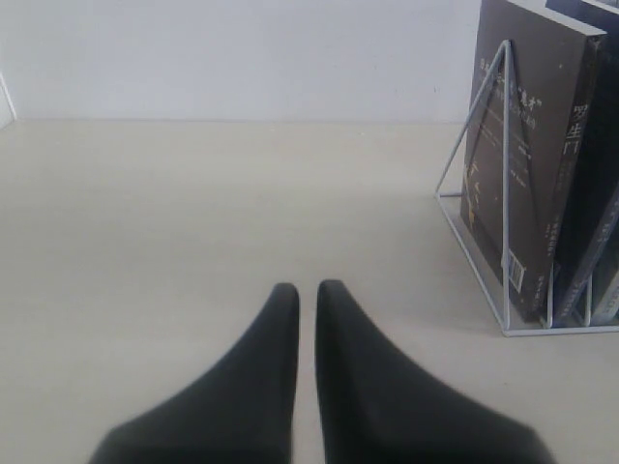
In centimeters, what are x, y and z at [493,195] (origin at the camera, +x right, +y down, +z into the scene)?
(15.6, -1.2, 40.1)

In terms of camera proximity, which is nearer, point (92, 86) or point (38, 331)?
point (38, 331)

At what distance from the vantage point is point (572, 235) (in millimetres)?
321

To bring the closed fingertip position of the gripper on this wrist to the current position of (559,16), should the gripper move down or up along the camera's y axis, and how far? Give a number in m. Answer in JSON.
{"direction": "up", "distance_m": 0.149}

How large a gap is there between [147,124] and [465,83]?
17.88 inches

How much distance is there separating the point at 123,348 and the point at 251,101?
1.374 feet

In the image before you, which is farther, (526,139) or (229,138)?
(229,138)

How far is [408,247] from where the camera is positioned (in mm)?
446

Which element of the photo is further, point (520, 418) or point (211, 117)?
point (211, 117)

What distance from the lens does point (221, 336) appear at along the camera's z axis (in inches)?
14.27

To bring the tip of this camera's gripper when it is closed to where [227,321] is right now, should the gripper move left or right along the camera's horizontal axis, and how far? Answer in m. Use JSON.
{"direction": "left", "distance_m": 0.065}

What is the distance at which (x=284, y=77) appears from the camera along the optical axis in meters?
0.659

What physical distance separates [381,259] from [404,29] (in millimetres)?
333

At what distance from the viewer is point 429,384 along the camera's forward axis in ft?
0.244

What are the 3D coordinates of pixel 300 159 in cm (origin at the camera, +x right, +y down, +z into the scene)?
(-0.9, -6.4, 59.8)

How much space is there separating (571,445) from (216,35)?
579 millimetres

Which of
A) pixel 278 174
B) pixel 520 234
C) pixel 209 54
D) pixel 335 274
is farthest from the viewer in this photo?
pixel 209 54

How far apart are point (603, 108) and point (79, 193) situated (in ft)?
1.655

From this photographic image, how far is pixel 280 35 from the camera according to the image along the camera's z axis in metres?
0.627

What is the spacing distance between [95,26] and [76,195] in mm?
249

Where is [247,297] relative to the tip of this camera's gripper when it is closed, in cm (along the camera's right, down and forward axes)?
(-5.2, 4.1, 27.7)

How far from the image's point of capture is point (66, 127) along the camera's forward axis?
2.301 feet

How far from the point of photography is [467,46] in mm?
620

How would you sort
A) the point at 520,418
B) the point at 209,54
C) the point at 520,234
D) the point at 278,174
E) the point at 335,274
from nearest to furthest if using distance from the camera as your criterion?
1. the point at 520,418
2. the point at 520,234
3. the point at 335,274
4. the point at 278,174
5. the point at 209,54

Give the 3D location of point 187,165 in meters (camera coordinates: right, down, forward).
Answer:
(-0.149, -0.055, 0.589)

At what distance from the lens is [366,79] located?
0.652 m

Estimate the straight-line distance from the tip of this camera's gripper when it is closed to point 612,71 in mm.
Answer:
245
